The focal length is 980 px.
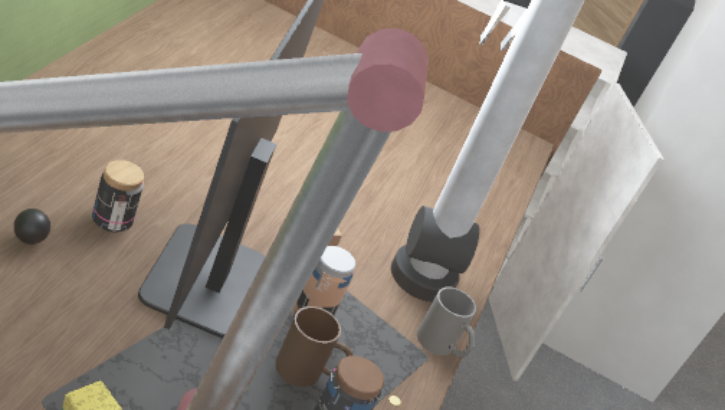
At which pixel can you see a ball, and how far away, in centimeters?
(32, 226), 148.2 centimeters

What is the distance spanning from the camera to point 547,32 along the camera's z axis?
1511 mm

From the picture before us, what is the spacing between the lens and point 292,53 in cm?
142.1

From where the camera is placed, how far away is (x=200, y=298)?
154.3 cm

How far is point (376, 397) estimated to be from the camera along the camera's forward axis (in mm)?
1372

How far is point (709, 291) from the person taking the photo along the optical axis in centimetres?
273.3

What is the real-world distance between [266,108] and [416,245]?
2.891 feet

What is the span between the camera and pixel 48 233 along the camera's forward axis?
4.949 ft

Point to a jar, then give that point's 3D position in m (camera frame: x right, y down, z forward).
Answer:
(118, 196), at (-0.391, -0.014, 1.553)

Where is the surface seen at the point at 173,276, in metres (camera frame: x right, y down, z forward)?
(-0.302, 0.115, 1.559)

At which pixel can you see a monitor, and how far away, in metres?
[226,207], 1.383 metres

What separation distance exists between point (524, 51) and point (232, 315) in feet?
2.01

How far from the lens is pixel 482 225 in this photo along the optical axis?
78.88 inches

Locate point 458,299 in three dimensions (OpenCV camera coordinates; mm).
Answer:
(159, 158, 1666)

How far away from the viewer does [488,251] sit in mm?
1940

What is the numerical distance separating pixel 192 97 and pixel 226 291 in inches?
30.21
